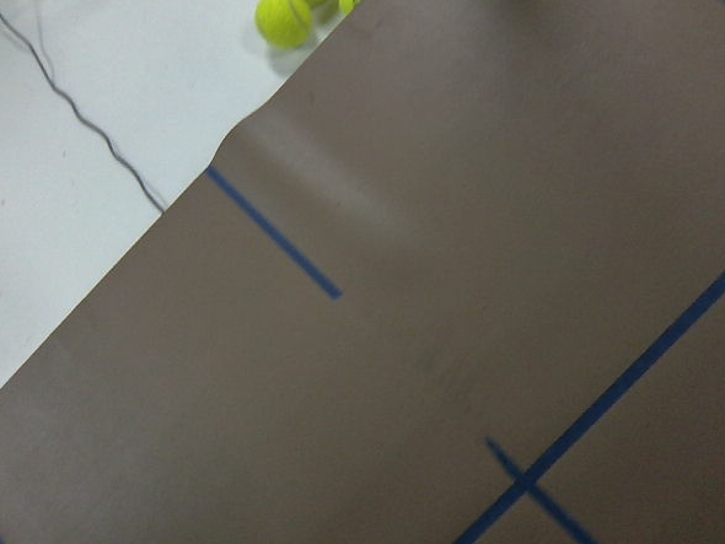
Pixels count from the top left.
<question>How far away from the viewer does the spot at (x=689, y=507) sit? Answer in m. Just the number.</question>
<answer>0.380</answer>
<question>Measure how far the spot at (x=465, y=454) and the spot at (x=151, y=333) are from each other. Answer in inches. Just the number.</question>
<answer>12.1</answer>
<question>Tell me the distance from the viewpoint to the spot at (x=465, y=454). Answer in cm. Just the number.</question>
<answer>43.1</answer>
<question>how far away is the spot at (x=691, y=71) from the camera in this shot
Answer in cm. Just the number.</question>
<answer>44.5</answer>
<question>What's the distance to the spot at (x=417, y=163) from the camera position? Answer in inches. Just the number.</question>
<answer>19.7</answer>
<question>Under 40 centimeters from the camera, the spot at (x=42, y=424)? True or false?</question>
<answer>false</answer>
